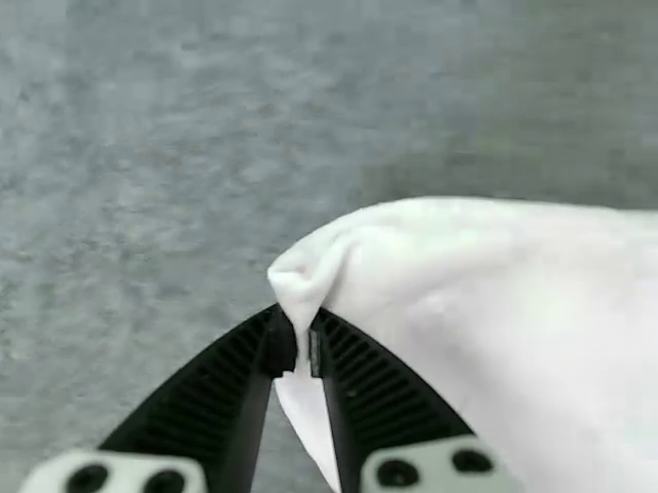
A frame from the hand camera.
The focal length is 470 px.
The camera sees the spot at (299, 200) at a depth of 170 mm.
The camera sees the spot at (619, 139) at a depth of 170 mm.
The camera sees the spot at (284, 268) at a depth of 144 mm.
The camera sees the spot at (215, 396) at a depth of 92 mm.
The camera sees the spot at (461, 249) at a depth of 141 mm.
